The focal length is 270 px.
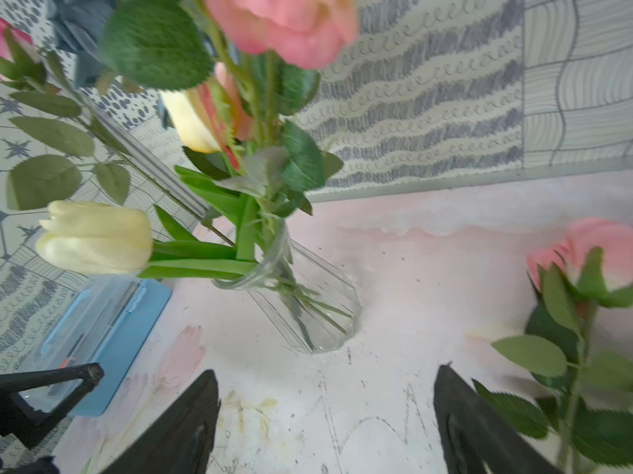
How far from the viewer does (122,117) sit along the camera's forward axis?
630 mm

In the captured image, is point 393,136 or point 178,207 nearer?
point 393,136

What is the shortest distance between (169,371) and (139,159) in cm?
51.0

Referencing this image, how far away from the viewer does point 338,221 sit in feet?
1.596

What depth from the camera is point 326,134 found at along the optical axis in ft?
1.472

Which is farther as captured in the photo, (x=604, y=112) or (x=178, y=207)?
(x=178, y=207)

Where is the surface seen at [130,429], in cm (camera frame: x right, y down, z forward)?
(-31.7, 30.7, 46.6)

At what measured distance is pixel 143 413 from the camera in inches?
18.52

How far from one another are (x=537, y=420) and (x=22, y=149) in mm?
898

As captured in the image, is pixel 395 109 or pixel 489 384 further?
pixel 395 109

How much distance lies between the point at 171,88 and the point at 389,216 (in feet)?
1.219

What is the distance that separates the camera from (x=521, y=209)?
1.072 ft

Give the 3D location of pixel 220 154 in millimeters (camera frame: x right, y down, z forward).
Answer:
(-54, -44, 150)

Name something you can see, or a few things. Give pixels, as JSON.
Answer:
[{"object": "clear ribbed vase", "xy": [317, 315]}]

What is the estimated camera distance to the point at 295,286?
0.943 feet

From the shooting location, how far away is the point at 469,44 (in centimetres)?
28.2

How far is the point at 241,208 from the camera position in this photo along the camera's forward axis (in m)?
0.185
